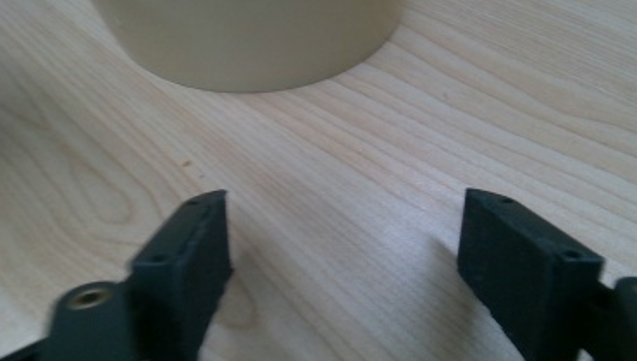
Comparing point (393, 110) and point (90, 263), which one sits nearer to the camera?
point (90, 263)

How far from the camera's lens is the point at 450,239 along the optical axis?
0.111 metres

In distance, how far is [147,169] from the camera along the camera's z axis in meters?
0.122

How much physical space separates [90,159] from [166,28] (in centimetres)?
5.0

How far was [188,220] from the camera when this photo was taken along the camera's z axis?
7.4 cm

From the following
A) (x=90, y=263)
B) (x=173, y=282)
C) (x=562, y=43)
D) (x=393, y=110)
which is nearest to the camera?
(x=173, y=282)

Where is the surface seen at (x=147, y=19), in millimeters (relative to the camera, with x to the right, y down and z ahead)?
(-54, -51, 118)

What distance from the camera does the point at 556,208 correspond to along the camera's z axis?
116 millimetres

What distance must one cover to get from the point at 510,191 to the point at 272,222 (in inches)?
2.98

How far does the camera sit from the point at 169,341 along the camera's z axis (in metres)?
0.062

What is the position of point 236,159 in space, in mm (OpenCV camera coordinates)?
(-27, -7, 124)

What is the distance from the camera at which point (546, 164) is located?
125mm

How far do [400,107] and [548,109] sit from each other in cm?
5.4

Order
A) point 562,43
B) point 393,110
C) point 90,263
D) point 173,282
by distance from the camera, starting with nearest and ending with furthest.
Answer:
point 173,282 < point 90,263 < point 393,110 < point 562,43

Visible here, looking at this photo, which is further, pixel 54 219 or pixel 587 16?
pixel 587 16

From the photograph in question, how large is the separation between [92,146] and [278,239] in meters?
0.073

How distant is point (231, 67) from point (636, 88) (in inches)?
5.95

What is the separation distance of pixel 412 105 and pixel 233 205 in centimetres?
7.4

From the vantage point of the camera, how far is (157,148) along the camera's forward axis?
126 mm

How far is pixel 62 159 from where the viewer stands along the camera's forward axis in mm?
123

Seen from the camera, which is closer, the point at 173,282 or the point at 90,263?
the point at 173,282

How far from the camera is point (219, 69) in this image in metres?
0.130

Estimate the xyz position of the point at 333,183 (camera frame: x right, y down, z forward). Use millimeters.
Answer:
(5, 1, 120)
